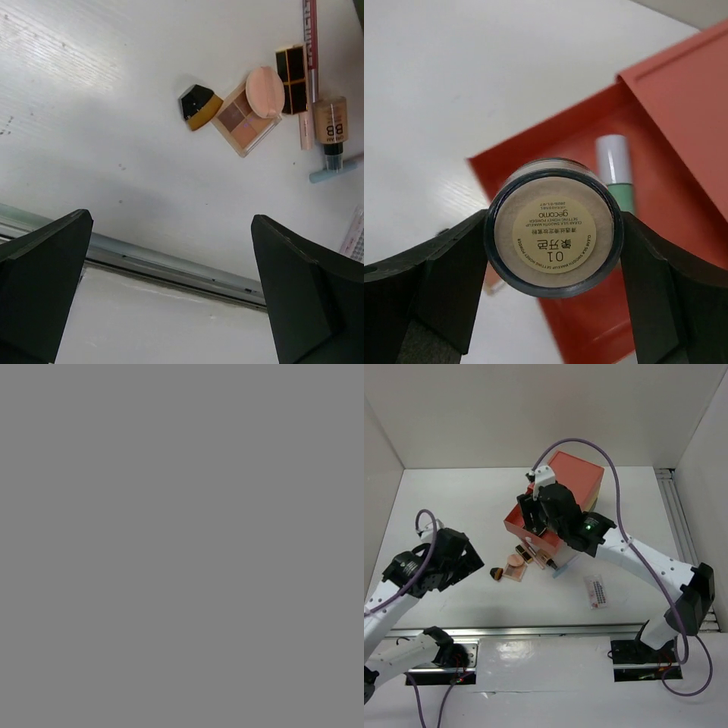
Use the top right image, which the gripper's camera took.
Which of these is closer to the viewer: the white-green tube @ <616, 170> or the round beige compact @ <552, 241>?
round beige compact
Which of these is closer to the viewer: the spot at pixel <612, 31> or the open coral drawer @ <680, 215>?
open coral drawer @ <680, 215>
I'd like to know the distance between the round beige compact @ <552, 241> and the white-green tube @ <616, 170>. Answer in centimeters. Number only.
15.0
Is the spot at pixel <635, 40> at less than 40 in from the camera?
yep
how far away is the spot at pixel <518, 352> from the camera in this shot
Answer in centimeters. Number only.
38.3
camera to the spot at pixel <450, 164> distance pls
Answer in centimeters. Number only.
46.5
